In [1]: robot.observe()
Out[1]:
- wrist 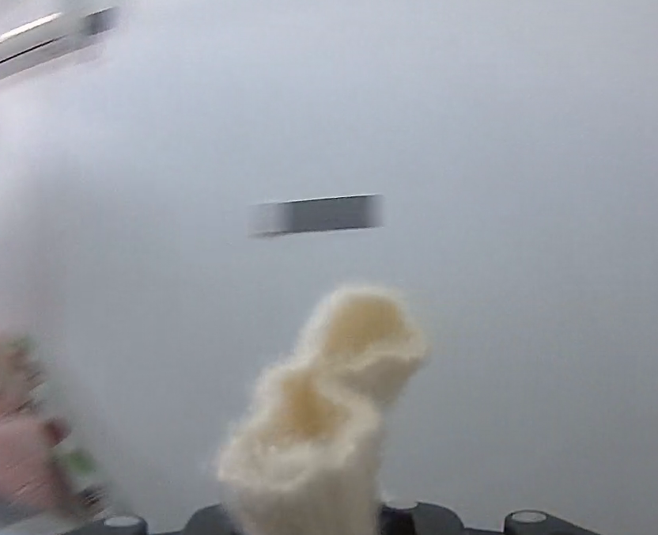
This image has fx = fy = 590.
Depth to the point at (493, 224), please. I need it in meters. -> 1.55
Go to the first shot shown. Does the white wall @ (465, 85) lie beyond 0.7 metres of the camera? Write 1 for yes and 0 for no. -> 1
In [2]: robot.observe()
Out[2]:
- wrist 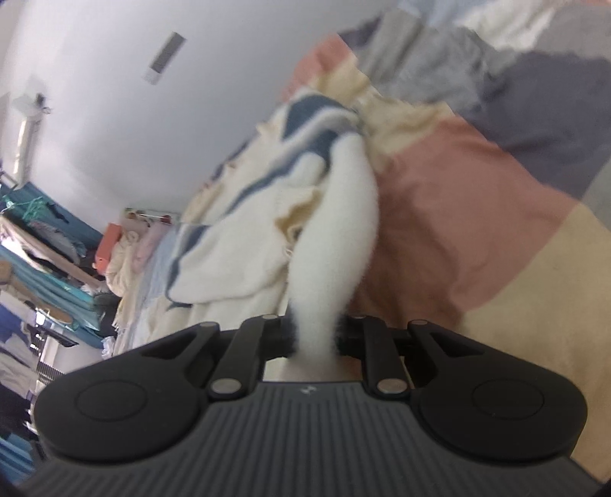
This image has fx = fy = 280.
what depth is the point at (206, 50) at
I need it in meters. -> 1.29
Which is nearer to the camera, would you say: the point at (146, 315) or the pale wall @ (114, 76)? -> point at (146, 315)
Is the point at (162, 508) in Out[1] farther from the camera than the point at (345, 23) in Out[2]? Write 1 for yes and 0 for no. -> 1
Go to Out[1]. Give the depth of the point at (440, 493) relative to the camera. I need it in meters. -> 1.57
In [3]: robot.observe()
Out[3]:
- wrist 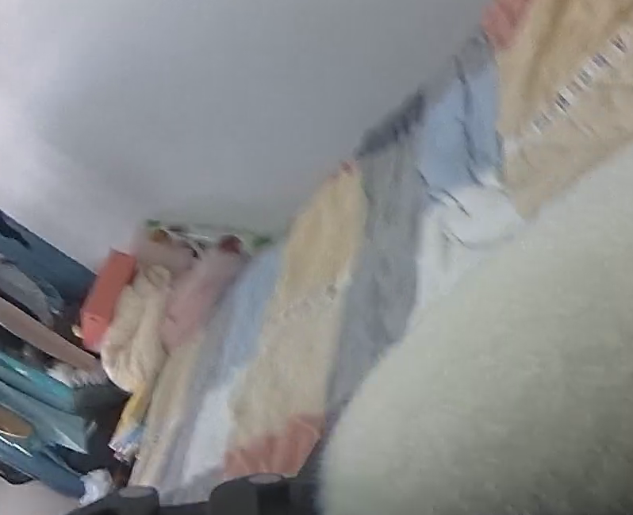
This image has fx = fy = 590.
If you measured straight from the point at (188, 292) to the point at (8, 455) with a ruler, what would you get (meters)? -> 0.89
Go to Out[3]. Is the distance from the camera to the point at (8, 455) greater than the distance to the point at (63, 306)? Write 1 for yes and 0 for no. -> 0
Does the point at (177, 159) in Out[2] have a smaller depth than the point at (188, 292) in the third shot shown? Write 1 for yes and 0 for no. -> 1
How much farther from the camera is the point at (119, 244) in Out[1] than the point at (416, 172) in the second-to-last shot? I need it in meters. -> 1.63
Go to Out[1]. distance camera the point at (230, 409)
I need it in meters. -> 1.76
